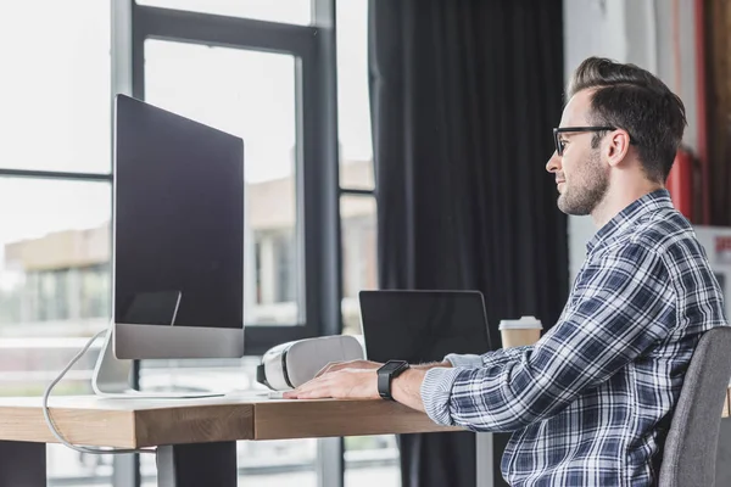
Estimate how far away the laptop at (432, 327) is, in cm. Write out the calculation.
Edge pixels: (361, 326), (488, 326)
Physical size ≈ 33.3 cm
Apparent size = 488 − 361 = 127 px
Focal length ≈ 1050 px
Depth = focal length × physical size / apparent size = 1050 × 33.3 / 127 = 275.3 cm
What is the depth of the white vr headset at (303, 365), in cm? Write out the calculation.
Edge pixels: (256, 379), (357, 337)
Physical size ≈ 21.2 cm
Apparent size = √((357 − 256)² + (379 − 337)²) = 109 px
Depth = focal length × physical size / apparent size = 1050 × 21.2 / 109 = 204.2 cm
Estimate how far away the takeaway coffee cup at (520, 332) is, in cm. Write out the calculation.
Edge pixels: (500, 335), (543, 327)
Physical size ≈ 10.4 cm
Apparent size = √((543 − 500)² + (335 − 327)²) = 44 px
Depth = focal length × physical size / apparent size = 1050 × 10.4 / 44 = 248.2 cm
